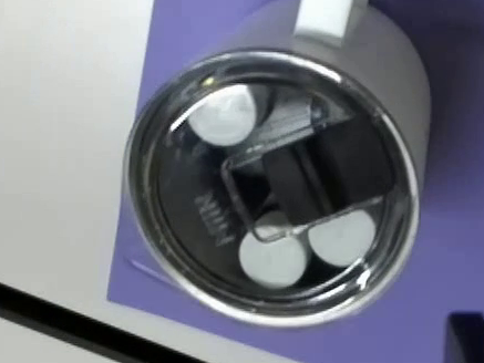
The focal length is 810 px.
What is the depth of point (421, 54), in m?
0.306
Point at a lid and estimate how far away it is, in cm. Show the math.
Pixel: (269, 166)
Edge pixels: (208, 58), (337, 316)
Apparent size = √((337 - 208)² + (316 - 58)²) = 288 px
Actual size ≈ 8.5 cm
Distance = focal length · actual size / apparent size = 810 · 8.5 / 288 = 23.9 cm
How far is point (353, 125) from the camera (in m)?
0.225
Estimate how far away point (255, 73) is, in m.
0.219
